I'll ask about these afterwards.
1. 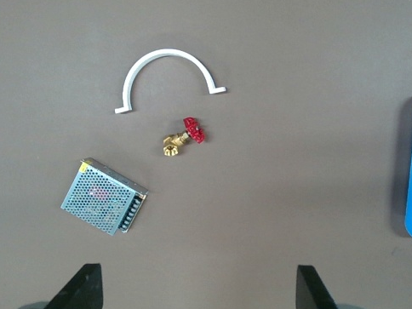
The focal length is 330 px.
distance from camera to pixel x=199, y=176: 624 mm
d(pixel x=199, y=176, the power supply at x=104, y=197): 177 mm
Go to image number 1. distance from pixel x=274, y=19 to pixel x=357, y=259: 475 mm
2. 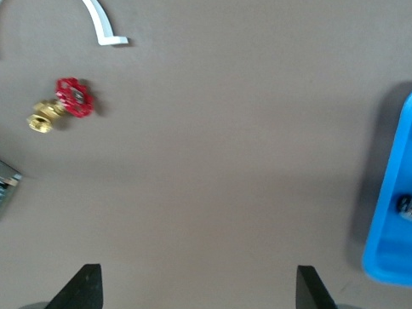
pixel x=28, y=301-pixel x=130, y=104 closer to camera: Pixel x=130, y=104
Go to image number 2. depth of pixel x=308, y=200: 437 mm
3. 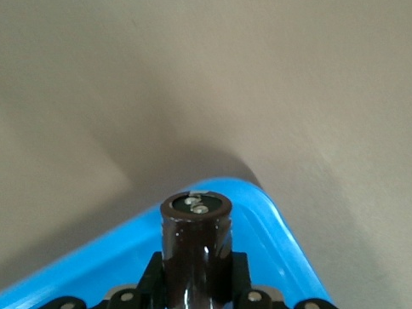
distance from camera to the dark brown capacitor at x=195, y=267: 128 mm
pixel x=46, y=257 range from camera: 253 mm
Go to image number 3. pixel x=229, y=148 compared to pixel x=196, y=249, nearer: Pixel x=196, y=249
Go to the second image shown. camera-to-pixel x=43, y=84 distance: 427 mm
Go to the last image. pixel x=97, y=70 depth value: 216 mm
